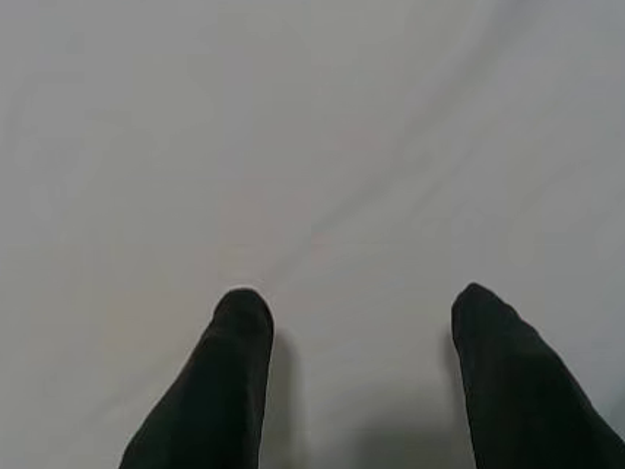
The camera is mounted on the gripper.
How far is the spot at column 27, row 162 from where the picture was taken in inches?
7.2 in.
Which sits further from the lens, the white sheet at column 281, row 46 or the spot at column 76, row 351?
The white sheet at column 281, row 46.
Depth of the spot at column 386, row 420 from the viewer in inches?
5.0 in.
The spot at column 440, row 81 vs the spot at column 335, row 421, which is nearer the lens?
The spot at column 335, row 421.
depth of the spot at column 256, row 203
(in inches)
6.3 in.
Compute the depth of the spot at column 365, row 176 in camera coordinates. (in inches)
6.3 in.
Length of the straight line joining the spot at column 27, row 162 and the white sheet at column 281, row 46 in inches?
3.4 in.
